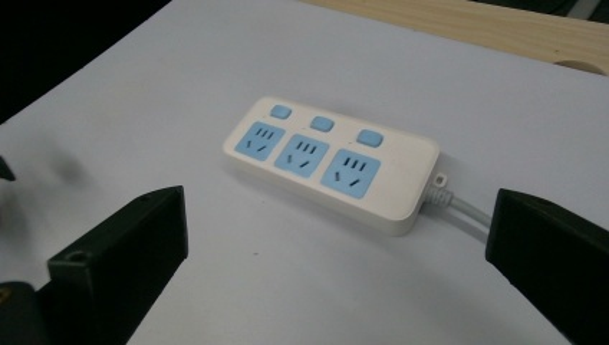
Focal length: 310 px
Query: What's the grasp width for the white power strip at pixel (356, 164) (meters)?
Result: 0.072 m
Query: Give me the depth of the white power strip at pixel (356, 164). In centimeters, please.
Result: 22.5 cm
